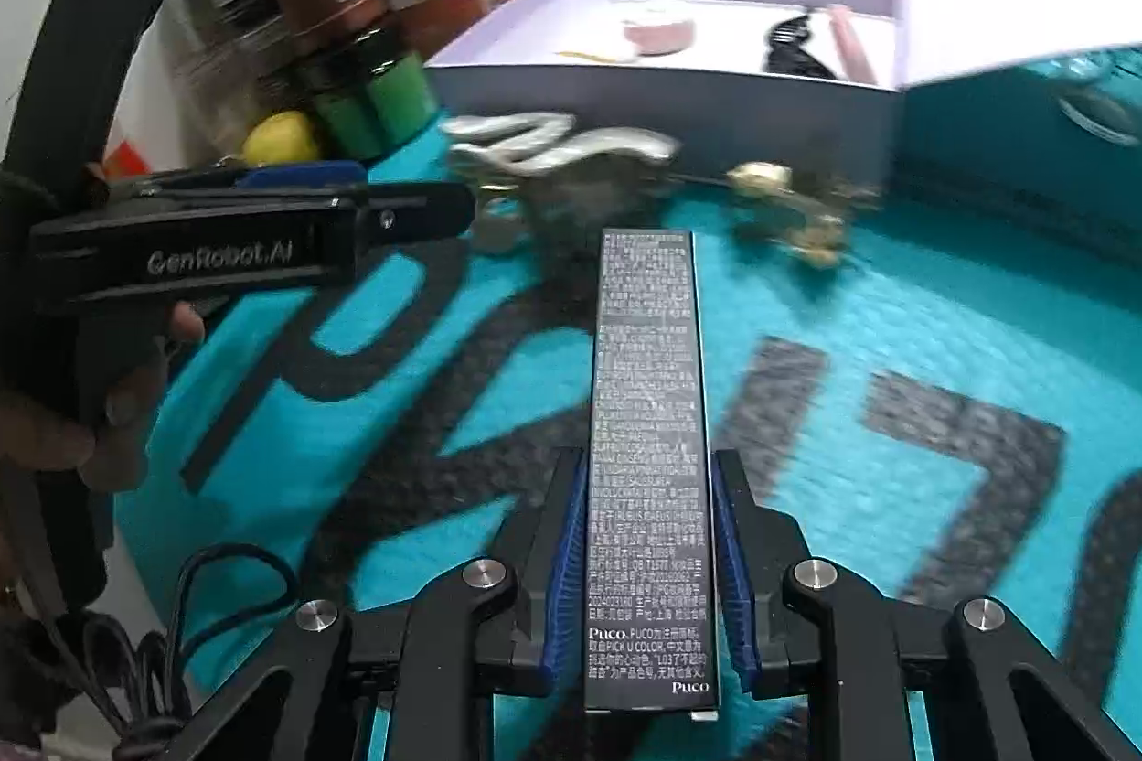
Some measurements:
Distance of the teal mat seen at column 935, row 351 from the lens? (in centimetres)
17 cm
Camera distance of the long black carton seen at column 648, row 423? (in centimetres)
12 cm
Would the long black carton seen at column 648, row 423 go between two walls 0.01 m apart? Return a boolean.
false
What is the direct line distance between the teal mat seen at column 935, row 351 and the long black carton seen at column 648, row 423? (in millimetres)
112 mm
